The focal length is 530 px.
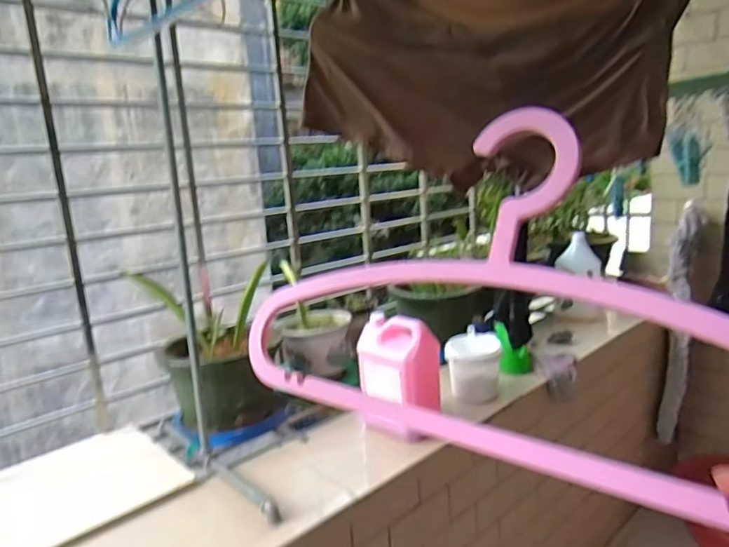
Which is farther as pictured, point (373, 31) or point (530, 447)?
point (373, 31)

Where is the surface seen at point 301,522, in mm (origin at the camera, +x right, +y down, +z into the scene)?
(-118, 466, 1001)

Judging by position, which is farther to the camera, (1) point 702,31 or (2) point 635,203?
(2) point 635,203

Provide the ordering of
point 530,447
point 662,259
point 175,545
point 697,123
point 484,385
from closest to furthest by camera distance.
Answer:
point 530,447, point 697,123, point 175,545, point 484,385, point 662,259

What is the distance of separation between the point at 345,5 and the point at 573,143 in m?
0.336

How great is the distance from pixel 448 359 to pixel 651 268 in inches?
50.90

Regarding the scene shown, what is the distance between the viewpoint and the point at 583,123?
56.0 cm

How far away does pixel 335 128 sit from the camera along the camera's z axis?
0.588m

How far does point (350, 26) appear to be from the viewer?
1.833 feet

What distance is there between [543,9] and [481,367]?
3.319ft

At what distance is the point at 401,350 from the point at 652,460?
1722 millimetres

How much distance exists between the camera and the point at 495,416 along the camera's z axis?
57.92 inches

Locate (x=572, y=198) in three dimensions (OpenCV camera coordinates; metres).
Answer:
(0.880, -0.319, 2.260)

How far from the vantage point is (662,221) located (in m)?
2.248

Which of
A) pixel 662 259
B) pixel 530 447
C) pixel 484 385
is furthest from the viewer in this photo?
pixel 662 259

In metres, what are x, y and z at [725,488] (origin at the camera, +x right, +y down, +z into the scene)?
(0.170, 0.101, 0.251)

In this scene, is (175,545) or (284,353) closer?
(175,545)

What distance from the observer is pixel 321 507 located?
103.9cm

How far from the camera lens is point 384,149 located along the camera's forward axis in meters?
0.581

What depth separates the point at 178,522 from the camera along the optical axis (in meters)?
1.027

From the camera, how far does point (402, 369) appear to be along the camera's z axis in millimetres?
1201

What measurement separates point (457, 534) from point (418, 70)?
1.188m

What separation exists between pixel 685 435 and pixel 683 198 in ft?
3.497
